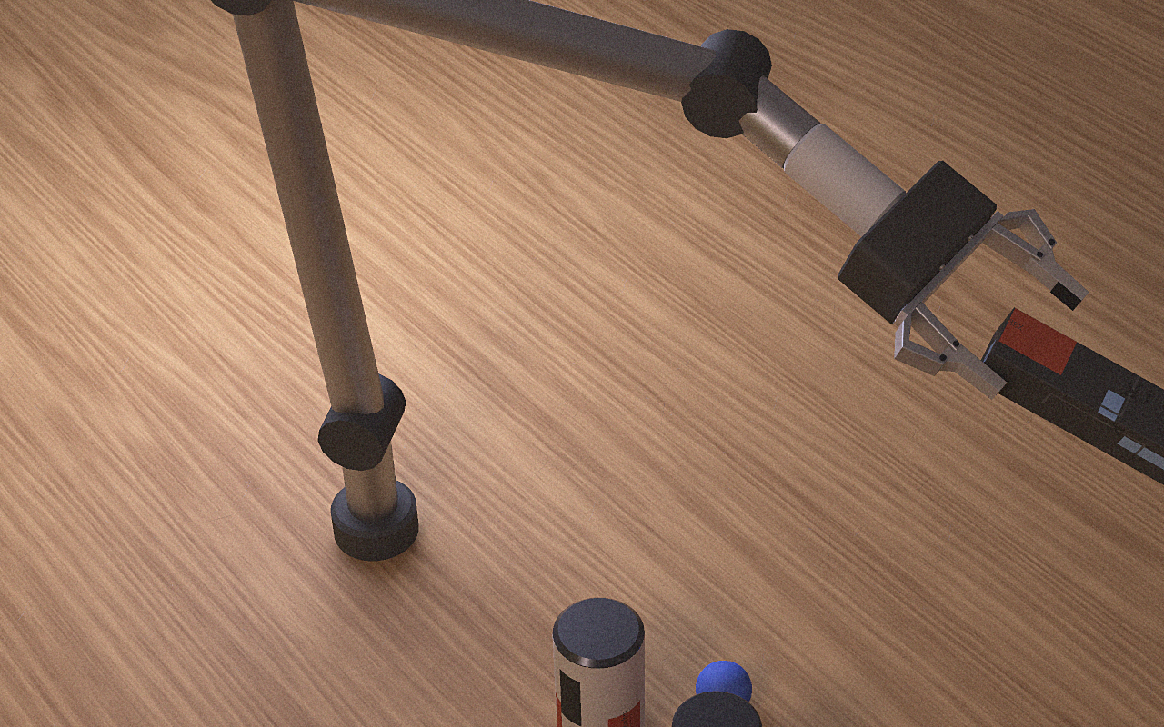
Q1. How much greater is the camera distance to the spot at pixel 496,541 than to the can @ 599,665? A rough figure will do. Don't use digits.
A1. Twenty-five centimetres

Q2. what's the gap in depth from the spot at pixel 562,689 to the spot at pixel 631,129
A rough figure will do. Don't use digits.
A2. Sixty-five centimetres

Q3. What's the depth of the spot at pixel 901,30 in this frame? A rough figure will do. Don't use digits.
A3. Two hundred twenty-five centimetres

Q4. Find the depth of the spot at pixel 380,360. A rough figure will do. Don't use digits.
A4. One hundred eighty-six centimetres

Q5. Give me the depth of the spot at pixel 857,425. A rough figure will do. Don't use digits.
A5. One hundred seventy-eight centimetres

